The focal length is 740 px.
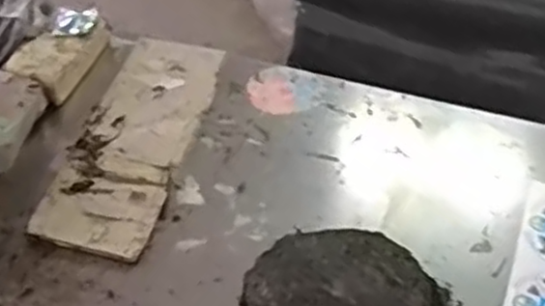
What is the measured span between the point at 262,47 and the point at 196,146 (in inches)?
51.42

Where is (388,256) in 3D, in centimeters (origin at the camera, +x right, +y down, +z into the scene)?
(13.4, 12.0, 88.9)

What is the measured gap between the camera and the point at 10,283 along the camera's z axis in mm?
909

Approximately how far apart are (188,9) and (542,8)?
1088 millimetres

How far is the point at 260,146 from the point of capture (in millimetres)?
1108

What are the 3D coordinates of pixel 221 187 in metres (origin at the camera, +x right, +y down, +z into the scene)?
(-0.072, 0.049, 1.049)

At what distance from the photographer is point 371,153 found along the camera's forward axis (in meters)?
1.109

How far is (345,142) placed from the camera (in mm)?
1121

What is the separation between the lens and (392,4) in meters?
1.792

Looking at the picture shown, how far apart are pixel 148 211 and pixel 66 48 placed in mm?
338

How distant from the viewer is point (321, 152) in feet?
3.629

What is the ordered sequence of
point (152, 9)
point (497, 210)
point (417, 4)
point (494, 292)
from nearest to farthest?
point (494, 292) < point (497, 210) < point (417, 4) < point (152, 9)

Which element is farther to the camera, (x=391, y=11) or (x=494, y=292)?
(x=391, y=11)

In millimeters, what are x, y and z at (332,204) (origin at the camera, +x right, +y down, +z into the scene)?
(83, 71, 1048)

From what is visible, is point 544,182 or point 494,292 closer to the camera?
point 494,292

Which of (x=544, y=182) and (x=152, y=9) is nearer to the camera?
(x=544, y=182)

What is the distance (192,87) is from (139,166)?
0.616ft

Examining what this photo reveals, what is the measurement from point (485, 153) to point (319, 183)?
263 millimetres

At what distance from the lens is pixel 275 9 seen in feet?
7.352

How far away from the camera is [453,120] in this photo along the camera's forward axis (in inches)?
46.97

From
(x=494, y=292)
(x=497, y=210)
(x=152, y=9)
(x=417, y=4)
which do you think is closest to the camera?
(x=494, y=292)

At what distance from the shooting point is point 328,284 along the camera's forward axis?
87.7 cm

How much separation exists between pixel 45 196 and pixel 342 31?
103.6 centimetres
